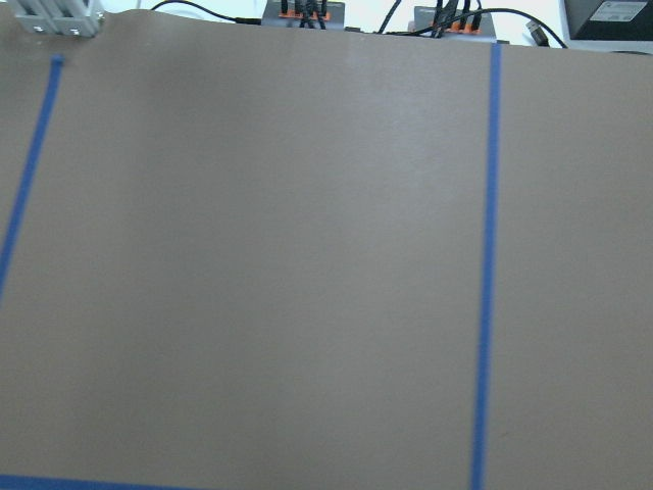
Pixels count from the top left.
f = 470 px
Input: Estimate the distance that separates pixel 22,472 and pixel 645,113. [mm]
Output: Approximately 596mm
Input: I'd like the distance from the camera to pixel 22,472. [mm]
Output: Approximately 343mm
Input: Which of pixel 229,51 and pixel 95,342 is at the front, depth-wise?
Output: Pixel 95,342
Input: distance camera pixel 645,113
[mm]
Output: Approximately 430mm
